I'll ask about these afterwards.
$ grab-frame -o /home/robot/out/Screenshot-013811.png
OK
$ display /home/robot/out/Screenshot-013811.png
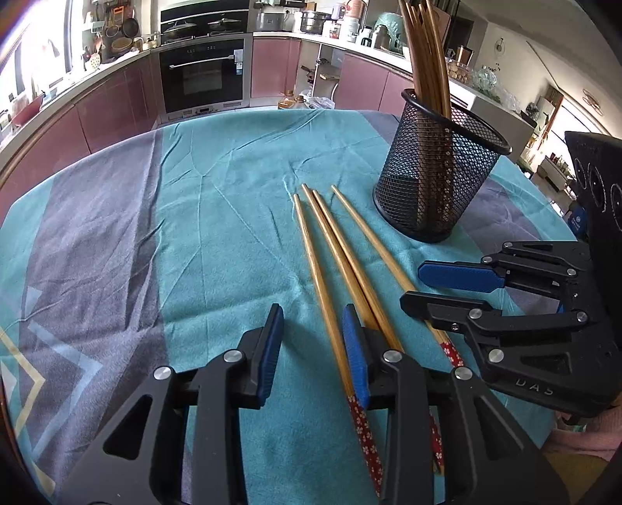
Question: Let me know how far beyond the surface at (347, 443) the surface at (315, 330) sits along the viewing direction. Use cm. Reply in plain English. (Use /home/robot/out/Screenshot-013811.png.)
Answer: The camera's distance to the surface at (315, 330) is greater than its distance to the surface at (347, 443) by 3.5 centimetres.

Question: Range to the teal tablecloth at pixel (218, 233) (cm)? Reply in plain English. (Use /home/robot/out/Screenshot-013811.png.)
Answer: The distance from the camera to the teal tablecloth at pixel (218, 233) is 15.0 centimetres.

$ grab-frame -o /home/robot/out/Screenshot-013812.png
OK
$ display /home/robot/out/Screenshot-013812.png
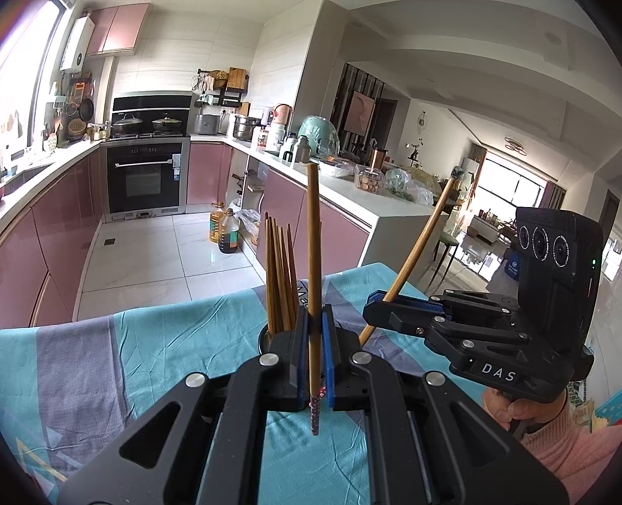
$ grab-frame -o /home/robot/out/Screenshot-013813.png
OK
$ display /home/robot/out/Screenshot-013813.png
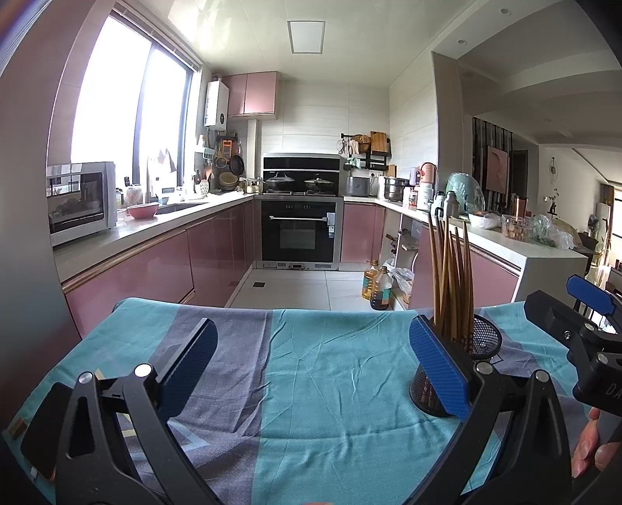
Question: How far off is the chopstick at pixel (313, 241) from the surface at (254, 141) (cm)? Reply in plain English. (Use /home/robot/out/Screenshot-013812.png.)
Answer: Measured point to point, the surface at (254, 141) and the chopstick at pixel (313, 241) are 194.5 centimetres apart.

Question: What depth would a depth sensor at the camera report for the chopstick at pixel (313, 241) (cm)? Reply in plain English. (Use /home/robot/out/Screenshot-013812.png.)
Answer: The camera is separated from the chopstick at pixel (313, 241) by 12.0 centimetres.

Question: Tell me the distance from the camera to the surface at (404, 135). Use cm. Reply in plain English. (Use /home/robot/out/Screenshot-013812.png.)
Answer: The surface at (404, 135) appears at a camera distance of 388.0 centimetres.

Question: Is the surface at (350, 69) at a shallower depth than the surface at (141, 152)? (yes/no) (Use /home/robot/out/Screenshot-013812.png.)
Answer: no

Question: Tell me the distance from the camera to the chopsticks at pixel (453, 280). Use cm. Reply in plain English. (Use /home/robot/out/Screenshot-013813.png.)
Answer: The depth of the chopsticks at pixel (453, 280) is 24.6 centimetres.

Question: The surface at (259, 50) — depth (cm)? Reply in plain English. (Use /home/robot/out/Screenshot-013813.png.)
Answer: Seen from the camera, the surface at (259, 50) lies at a depth of 165.0 centimetres.

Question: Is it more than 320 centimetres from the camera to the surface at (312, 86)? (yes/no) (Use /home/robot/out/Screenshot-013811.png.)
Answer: no

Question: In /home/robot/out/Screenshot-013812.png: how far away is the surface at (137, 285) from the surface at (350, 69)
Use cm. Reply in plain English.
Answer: A straight line from the surface at (350, 69) to the surface at (137, 285) would be 372.9 centimetres long.

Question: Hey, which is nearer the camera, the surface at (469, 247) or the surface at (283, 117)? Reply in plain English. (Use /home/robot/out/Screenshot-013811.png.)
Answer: Comparing the surface at (469, 247) and the surface at (283, 117), the smaller distance from the camera belongs to the surface at (469, 247).

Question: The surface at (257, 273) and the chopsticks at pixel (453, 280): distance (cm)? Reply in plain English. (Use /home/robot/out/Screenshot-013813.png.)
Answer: Measured point to point, the surface at (257, 273) and the chopsticks at pixel (453, 280) are 226.3 centimetres apart.

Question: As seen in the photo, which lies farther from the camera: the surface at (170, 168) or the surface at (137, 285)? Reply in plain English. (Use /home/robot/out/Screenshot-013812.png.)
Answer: Depth comparison of the surface at (170, 168) and the surface at (137, 285): the farther is the surface at (170, 168).

